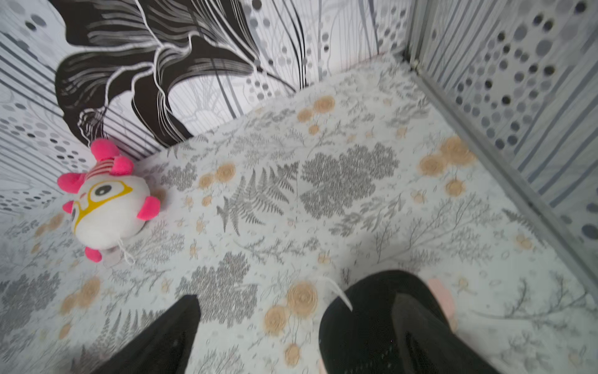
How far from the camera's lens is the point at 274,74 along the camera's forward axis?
15.64 inches

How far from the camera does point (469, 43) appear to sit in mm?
302

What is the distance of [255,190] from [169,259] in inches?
6.71

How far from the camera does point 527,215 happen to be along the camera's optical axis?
23.4 centimetres

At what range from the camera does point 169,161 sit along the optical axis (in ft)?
1.406

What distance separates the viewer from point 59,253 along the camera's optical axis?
1.325 feet

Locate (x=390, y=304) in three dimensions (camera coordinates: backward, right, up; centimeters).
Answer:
(-16.3, 7.4, -8.6)

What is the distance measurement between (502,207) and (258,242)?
306mm

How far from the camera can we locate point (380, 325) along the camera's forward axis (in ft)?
0.516

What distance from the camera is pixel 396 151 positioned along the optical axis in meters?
0.306

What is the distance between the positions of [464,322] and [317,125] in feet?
1.002

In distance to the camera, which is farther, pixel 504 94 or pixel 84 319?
pixel 84 319

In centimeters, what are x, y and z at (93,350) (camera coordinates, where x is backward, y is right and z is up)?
(-30.3, -29.5, -22.2)

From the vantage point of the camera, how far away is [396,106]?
1.114ft

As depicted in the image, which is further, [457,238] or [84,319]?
[84,319]

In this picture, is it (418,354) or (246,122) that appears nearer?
(418,354)

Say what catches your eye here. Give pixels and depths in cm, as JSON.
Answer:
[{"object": "doll", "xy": [365, 317], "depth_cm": 16.3}]

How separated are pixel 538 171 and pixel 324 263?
29.5cm
